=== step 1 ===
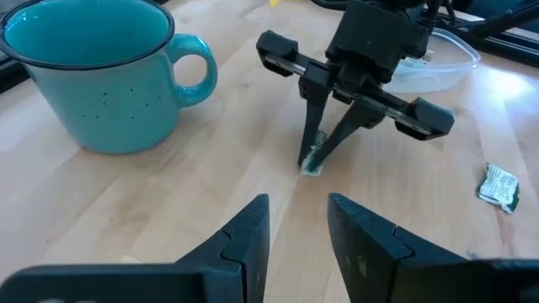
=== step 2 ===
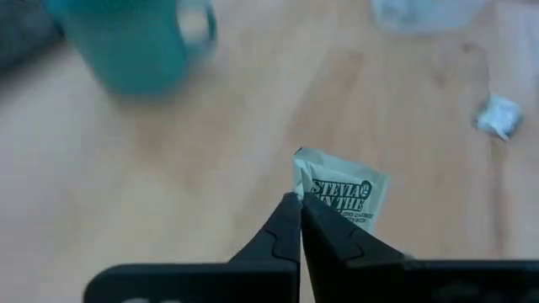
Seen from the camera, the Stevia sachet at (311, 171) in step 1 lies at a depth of 10 inches.
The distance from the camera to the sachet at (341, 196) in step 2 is 5 inches.
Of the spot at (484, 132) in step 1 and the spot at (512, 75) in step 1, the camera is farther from the spot at (512, 75) in step 1.
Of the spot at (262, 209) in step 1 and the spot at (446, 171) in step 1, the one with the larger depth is the spot at (446, 171) in step 1.
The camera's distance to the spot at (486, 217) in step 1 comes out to 10 inches.
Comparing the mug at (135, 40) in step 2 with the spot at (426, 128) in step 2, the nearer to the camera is the mug at (135, 40) in step 2.
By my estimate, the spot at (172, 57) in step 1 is 9 inches from the camera.
